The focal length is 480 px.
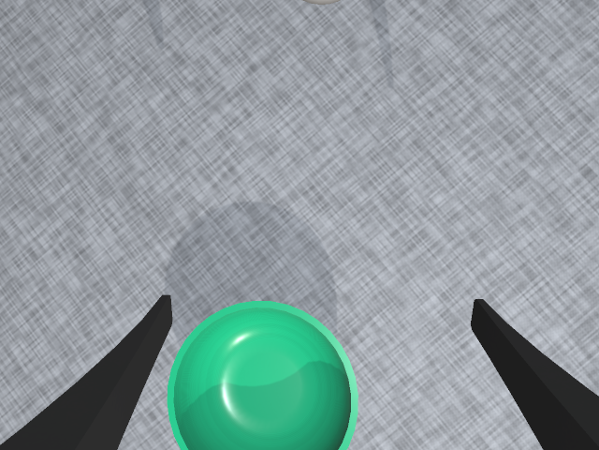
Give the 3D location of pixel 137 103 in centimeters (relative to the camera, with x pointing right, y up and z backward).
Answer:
(-8.5, 6.3, -25.3)

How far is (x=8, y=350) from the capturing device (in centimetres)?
24.9

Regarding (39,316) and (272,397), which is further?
(39,316)

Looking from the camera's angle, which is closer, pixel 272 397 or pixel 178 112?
pixel 272 397

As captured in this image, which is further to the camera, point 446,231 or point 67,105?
point 67,105

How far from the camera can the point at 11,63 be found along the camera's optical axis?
0.862ft

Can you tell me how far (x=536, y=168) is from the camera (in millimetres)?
229

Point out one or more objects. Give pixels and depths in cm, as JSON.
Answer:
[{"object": "bowl", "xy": [262, 382], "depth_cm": 23.0}]

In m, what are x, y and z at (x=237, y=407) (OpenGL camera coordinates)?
(-0.030, -0.087, -0.231)

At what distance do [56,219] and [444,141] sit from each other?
20.1 cm

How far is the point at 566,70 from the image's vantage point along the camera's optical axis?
23.1 centimetres

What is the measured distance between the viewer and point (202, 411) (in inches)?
8.85

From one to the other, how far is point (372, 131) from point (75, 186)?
0.511 feet

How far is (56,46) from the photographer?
0.261m

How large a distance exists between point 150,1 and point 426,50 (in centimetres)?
14.7

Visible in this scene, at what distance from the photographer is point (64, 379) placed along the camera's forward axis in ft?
0.804

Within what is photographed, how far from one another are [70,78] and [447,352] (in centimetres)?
23.8

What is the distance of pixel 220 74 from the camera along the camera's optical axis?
0.818 feet
